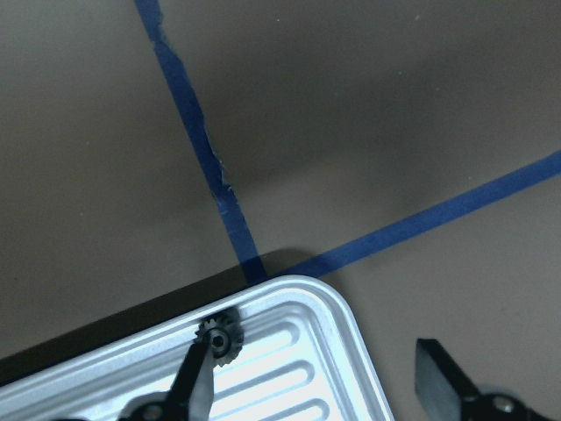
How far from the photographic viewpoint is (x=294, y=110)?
0.19 meters

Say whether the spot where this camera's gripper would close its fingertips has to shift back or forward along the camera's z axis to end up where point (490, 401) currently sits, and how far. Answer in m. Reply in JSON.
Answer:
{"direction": "back", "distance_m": 0.054}

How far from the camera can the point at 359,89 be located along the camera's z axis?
0.19 m

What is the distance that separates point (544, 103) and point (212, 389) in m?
0.20

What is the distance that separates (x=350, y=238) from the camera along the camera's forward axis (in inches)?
7.68

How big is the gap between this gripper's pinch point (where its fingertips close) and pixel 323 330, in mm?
34

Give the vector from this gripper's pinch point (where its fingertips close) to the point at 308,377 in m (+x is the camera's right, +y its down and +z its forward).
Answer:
(0.000, 0.022, 0.034)

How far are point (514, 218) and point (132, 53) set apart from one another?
0.20 meters

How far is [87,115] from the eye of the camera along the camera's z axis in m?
0.19

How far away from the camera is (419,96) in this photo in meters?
0.19

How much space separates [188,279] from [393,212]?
4.02 inches

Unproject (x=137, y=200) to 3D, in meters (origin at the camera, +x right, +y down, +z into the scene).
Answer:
(-0.068, -0.005, 0.190)

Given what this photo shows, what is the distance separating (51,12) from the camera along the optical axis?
7.29 inches

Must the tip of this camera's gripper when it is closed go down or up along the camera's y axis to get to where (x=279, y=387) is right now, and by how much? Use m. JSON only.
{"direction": "down", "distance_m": 0.026}

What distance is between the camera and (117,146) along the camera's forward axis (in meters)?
0.19

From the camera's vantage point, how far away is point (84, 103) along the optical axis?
0.19m

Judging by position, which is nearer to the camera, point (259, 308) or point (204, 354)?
point (204, 354)

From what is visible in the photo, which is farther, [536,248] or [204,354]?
[536,248]

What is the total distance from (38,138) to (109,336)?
3.84 inches

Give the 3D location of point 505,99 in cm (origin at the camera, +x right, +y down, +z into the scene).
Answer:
(10.7, -5.4, 19.6)

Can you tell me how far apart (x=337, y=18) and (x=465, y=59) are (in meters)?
0.07

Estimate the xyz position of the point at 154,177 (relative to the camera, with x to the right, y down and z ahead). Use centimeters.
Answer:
(-5.9, -1.5, 19.0)

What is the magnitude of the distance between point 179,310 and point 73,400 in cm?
6.3

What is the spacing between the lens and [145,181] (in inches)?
7.47
